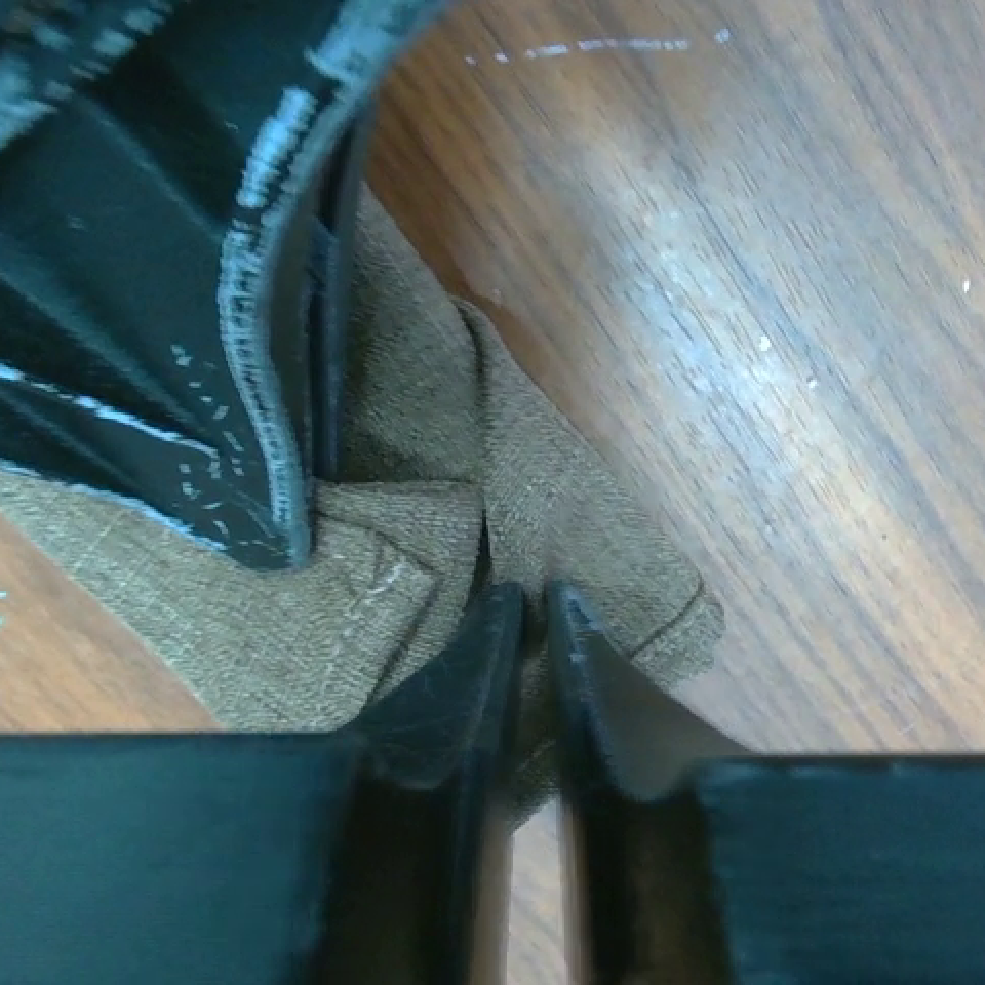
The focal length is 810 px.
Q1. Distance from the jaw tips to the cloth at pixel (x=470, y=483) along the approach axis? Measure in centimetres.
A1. I'd say 1.4 centimetres.

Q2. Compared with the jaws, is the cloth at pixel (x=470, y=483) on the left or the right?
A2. That's left.

